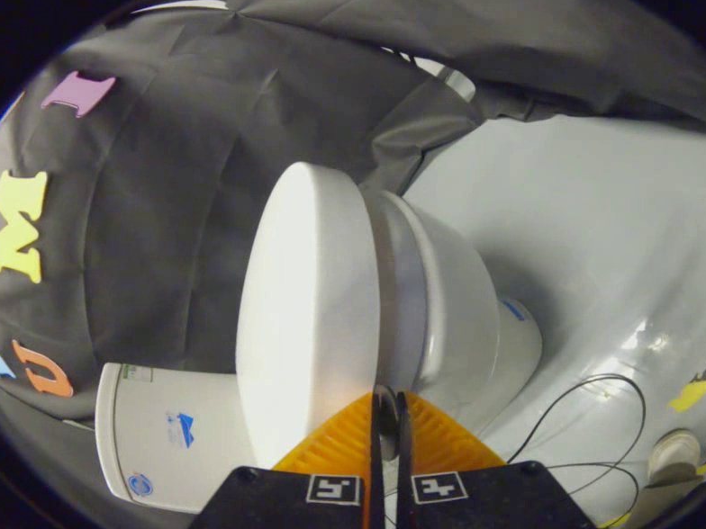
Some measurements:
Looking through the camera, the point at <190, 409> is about 413 millimeters away.
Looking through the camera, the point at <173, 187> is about 652 millimeters away.
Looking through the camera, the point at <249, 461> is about 358 millimeters away.
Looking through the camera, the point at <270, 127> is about 667 millimeters away.
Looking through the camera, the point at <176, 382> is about 461 millimeters away.
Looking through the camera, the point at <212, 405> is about 447 millimeters away.
